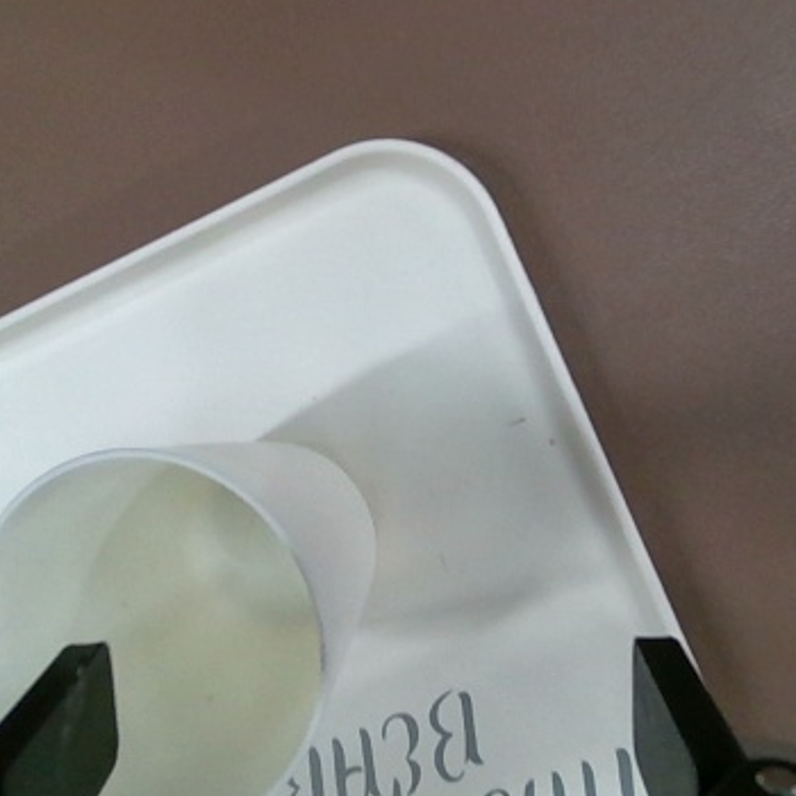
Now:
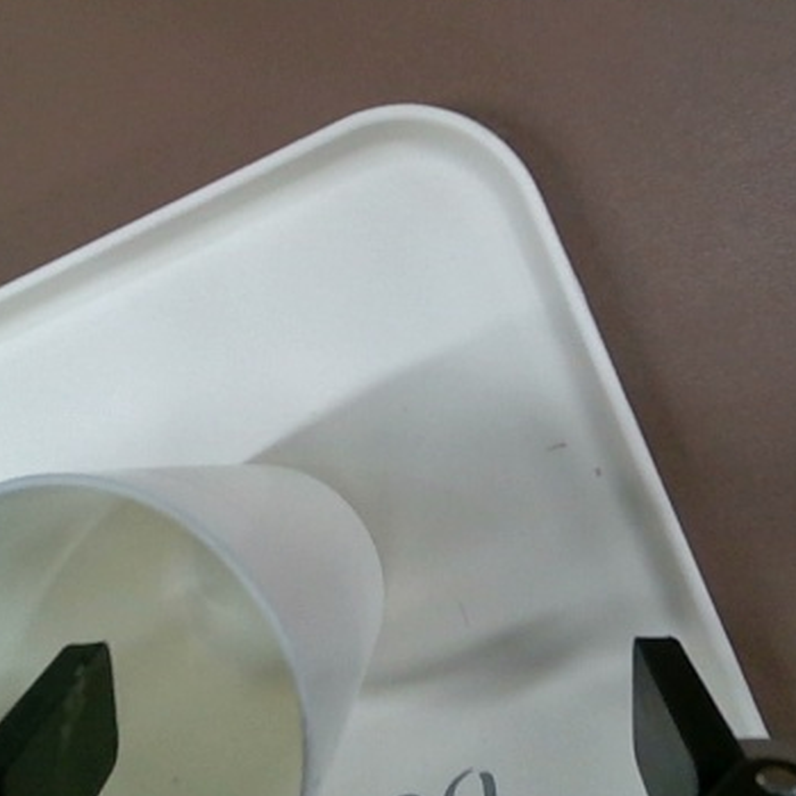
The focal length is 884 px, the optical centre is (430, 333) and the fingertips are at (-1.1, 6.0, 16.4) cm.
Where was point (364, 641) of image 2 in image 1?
[360, 585]
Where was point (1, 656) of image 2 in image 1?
[65, 609]
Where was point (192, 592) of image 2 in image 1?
[213, 549]
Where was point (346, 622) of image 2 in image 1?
[347, 563]
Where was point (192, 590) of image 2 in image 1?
[213, 547]
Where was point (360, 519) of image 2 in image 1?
[354, 484]
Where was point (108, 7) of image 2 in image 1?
[127, 53]
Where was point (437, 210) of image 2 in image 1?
[414, 227]
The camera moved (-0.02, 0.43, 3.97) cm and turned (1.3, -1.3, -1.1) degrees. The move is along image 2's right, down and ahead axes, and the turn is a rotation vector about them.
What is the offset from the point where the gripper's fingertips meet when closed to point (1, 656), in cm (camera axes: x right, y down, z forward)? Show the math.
Same point in image 1: (65, 609)
Lens distortion: small
With the camera's turn undone = (65, 609) rotated by (-1.3, 1.3, 1.1) degrees = (80, 622)
Parallax in x = 80 - 1 = 79 px
Pixels from centre = 80 - 430 = -350 px
Depth = (focal length × move right - pixels from centre × move ahead) / parallax = (884 × (-0.02) - (-350) × 3.97) / 79 = (-17.68 - (-1389.5)) / 79 = 1371.82 / 79 = 17.4 cm
Right of the camera = (x - centre x) × depth / focal length = (1 - 430) × 17.4 / 884 = -8.4 cm
Down from the camera = (y - centre y) × depth / focal length = (656 - 333) × 17.4 / 884 = 6.4 cm
Offset = (right, down, depth) - fingertips = (-8.4, 6.4, 17.4) - (-1.1, 6.0, 16.4) = (-7.3, 0.4, 1.0) cm
Would the fingertips close on that exact spot? no
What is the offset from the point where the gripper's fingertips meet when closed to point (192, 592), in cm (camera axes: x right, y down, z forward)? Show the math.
Same point in image 1: (213, 549)
Lens distortion: small
With the camera's turn undone = (213, 549) rotated by (-1.3, 1.3, 1.1) degrees = (229, 565)
Parallax in x = 229 - 192 = 37 px
Pixels from centre = 229 - 430 = -201 px
Depth = (focal length × move right - pixels from centre × move ahead) / parallax = (884 × (-0.02) - (-201) × 3.97) / 37 = (-17.68 - (-797.97)) / 37 = 780.29 / 37 = 21.1 cm
Right of the camera = (x - centre x) × depth / focal length = (192 - 430) × 21.1 / 884 = -5.7 cm
Down from the camera = (y - centre y) × depth / focal length = (592 - 333) × 21.1 / 884 = 6.2 cm
Offset = (right, down, depth) - fingertips = (-5.7, 6.2, 21.1) - (-1.1, 6.0, 16.4) = (-4.6, 0.2, 4.7) cm
Would the fingertips close on that exact spot? no
